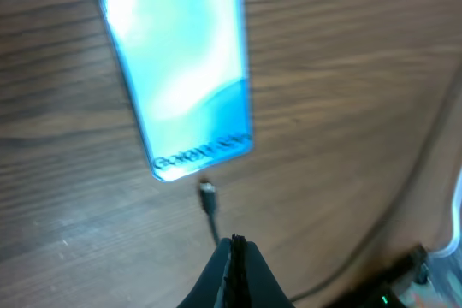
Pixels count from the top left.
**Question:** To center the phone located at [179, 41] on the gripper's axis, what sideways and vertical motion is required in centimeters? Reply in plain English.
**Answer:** 3.4 centimetres to the left and 6.1 centimetres up in the end effector's frame.

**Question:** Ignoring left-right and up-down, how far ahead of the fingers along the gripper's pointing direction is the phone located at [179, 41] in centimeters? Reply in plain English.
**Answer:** The phone located at [179, 41] is 9.3 centimetres ahead.

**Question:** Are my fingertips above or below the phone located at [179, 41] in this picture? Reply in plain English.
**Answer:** In the picture, the fingertips are below the phone located at [179, 41].

